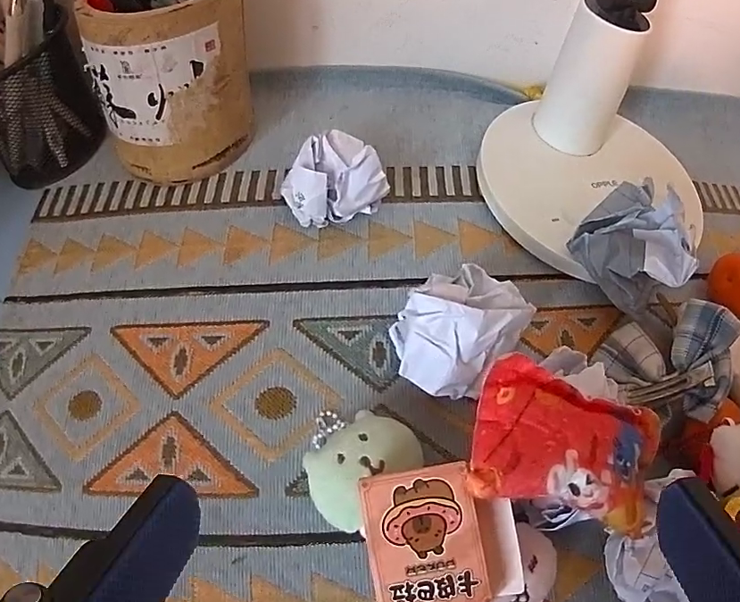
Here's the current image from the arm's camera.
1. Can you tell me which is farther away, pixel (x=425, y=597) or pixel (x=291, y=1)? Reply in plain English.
Of pixel (x=425, y=597) and pixel (x=291, y=1), the one farther from the camera is pixel (x=291, y=1).
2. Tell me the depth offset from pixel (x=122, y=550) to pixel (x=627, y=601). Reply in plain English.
The depth of pixel (x=627, y=601) exceeds that of pixel (x=122, y=550) by 112 mm.
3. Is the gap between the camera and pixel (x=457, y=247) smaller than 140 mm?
No
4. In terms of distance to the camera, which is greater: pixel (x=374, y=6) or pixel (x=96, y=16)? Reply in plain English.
Looking at pixel (x=374, y=6) and pixel (x=96, y=16), the one further back is pixel (x=374, y=6).
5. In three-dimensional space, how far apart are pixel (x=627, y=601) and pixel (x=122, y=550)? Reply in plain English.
From pixel (x=627, y=601) to pixel (x=122, y=550) it is 207 mm.
